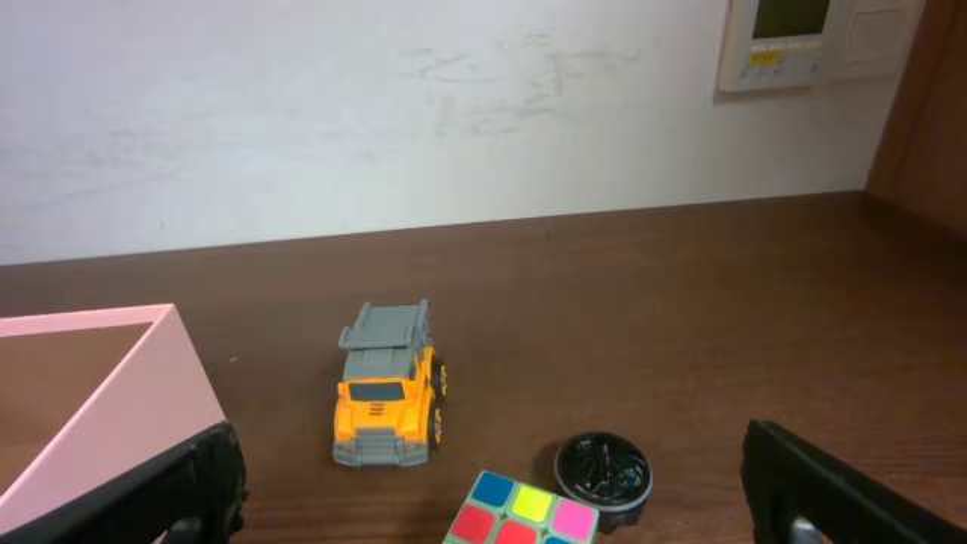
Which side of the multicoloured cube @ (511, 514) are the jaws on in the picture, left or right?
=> left
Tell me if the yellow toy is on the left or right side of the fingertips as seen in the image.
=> left
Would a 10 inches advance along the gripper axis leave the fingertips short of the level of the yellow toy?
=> no
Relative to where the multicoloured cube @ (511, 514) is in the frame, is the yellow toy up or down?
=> up
